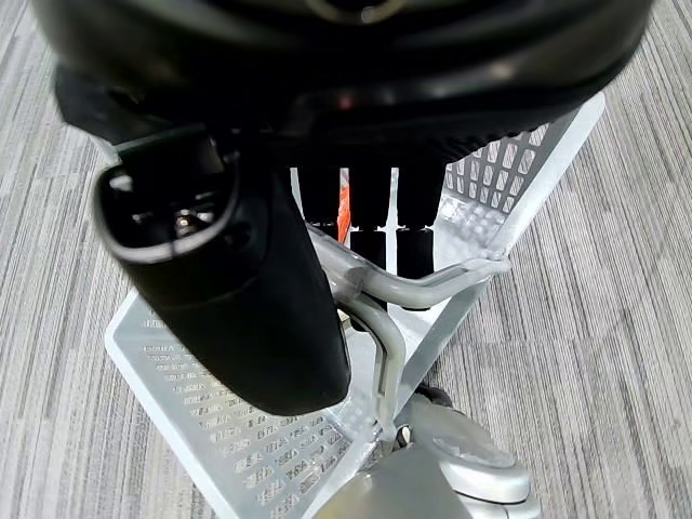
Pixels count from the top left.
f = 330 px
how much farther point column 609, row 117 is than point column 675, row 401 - 15.6 cm
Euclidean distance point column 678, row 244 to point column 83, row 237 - 125.2 cm
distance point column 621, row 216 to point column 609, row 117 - 22.0 cm
